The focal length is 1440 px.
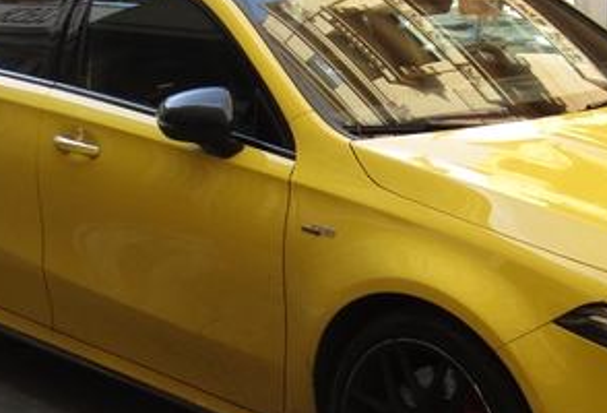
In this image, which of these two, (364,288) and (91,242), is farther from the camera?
(91,242)

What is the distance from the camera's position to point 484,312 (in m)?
3.26

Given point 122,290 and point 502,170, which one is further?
point 122,290

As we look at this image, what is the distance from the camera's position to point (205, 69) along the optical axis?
14.1ft

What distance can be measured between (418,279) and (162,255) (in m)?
1.08

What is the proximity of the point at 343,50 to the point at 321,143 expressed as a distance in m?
0.41

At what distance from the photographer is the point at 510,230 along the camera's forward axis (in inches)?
131

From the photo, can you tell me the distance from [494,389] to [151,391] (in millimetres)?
1478

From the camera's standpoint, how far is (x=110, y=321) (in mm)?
4534

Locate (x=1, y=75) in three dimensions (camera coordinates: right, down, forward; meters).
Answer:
(-1.03, -0.45, 5.06)

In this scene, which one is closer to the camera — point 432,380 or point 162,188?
point 432,380

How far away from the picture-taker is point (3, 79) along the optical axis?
504 centimetres

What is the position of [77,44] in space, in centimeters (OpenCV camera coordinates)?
(-73, -53, 479)

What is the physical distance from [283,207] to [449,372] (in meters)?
0.72

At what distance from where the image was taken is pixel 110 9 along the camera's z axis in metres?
4.72

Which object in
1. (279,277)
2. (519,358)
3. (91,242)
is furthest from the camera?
(91,242)

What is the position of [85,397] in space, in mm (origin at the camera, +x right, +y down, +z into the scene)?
(-762, 672, 5149)

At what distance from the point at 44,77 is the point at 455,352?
2099 millimetres

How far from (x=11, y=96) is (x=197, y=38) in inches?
34.9

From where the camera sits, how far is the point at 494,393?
326 centimetres

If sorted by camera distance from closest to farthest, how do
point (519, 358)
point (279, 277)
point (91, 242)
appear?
point (519, 358)
point (279, 277)
point (91, 242)

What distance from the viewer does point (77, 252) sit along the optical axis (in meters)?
4.61

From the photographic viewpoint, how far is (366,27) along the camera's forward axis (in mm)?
4256
